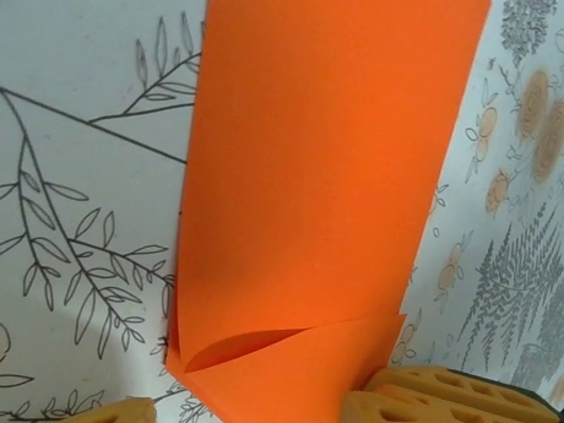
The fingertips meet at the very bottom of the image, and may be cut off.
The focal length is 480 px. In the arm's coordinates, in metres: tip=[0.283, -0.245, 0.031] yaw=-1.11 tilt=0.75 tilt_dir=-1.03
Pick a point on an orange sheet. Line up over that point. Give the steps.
Orange sheet: pixel (339, 50)
Where the gripper would land: (185, 371)
Gap right in the picture ~ 0.045 m
Gap up in the picture ~ 0.066 m
Picture right, in the arm's axes = (cos(yaw), sin(yaw)) = (cos(-1.11), sin(-1.11)) = (0.445, -0.896)
Picture up, in the arm's axes = (-sin(yaw), cos(yaw)) = (0.896, 0.445)
Move = gap right * picture right + gap up * picture up = 0.045 * (0.445, -0.896) + 0.066 * (0.896, 0.445) = (0.079, -0.011) m
Goal = tip + move = (0.283, -0.245) + (0.079, -0.011) = (0.362, -0.256) m
Length of the move = sqrt(0.079**2 + (-0.011)**2) = 0.080 m
Lined up before moving (within 0.02 m)? 0.080 >= 0.02, so no
